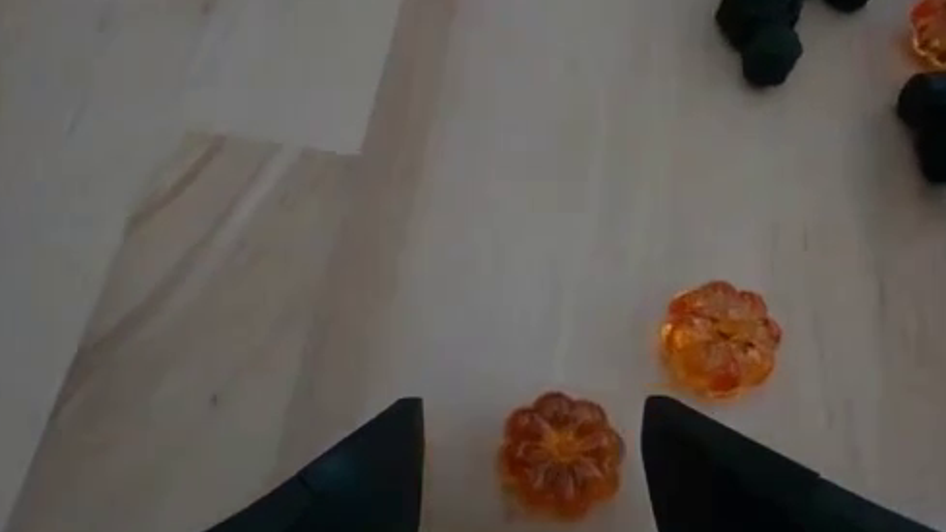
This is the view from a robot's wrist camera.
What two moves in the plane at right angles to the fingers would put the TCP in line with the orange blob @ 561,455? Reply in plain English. The end effector points straight at the orange blob @ 561,455 after shifting 0.7 cm to the right and 0.9 cm down.
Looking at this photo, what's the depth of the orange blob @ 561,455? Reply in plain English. As far as I can tell, the orange blob @ 561,455 is 11.7 cm from the camera.
